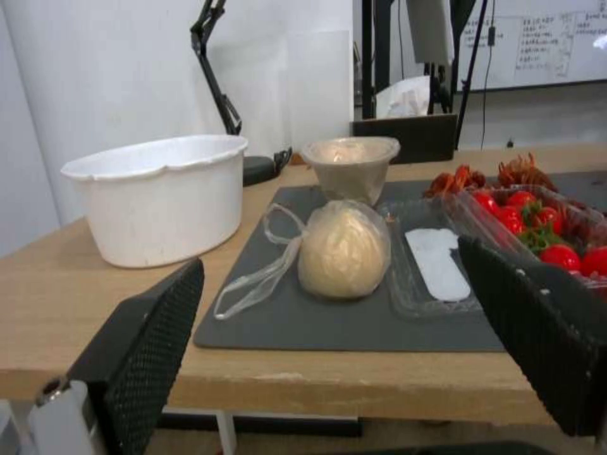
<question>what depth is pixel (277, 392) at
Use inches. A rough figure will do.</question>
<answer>8 in</answer>
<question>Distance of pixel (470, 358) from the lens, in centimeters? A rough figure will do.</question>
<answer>21 cm</answer>
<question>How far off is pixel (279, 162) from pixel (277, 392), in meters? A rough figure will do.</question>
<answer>0.55 m</answer>
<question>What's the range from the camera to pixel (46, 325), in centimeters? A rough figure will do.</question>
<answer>29 cm</answer>
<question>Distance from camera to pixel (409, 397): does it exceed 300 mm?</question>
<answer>no</answer>
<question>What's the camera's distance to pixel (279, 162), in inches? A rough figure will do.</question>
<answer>28 in</answer>
